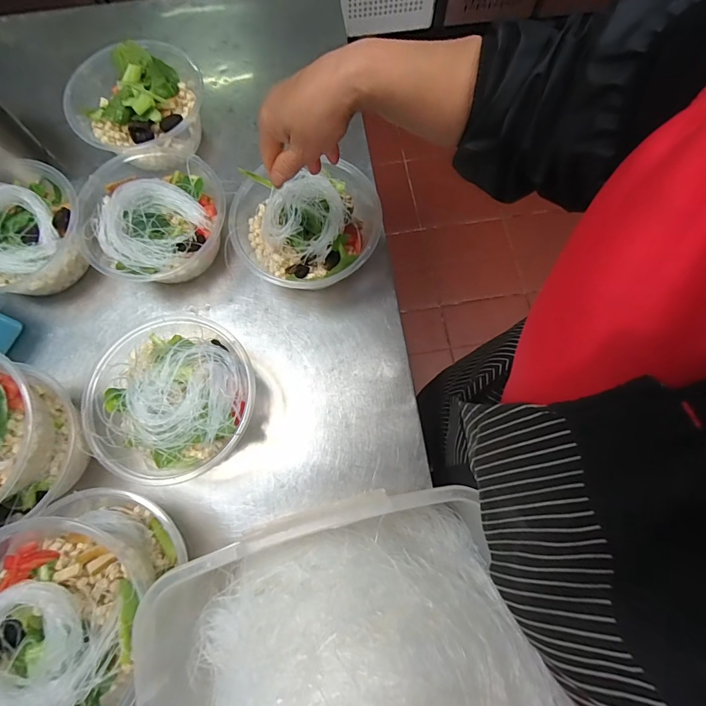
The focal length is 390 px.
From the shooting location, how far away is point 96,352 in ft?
1.588

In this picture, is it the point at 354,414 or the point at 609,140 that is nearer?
the point at 609,140

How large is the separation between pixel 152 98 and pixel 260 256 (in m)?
0.249

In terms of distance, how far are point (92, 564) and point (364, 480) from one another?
25.5 cm

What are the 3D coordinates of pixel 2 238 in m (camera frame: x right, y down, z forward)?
(-0.402, -0.131, 0.453)

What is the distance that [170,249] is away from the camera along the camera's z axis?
44.7 centimetres

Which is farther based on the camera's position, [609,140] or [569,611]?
[609,140]

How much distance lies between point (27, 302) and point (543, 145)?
0.594 metres

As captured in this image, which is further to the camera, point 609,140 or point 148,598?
point 148,598

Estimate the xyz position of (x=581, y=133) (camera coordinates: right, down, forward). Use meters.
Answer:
(0.145, -0.140, 0.250)

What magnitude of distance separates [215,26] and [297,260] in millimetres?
434

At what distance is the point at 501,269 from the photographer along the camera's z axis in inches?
51.48

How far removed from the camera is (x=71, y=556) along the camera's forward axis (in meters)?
0.332

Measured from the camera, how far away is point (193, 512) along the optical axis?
43.0 cm

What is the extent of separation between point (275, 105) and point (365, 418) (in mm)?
316

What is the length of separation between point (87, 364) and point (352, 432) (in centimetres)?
33.2

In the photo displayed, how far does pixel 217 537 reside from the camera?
420 mm

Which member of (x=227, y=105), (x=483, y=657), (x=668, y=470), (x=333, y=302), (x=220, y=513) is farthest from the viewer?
(x=227, y=105)

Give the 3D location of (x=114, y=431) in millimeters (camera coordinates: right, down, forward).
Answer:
(-240, 79, 397)

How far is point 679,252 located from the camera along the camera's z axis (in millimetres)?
166

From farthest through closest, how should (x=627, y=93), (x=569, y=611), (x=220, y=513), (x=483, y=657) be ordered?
(x=220, y=513), (x=483, y=657), (x=627, y=93), (x=569, y=611)

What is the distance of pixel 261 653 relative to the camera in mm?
297

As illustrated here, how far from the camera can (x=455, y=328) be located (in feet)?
4.189
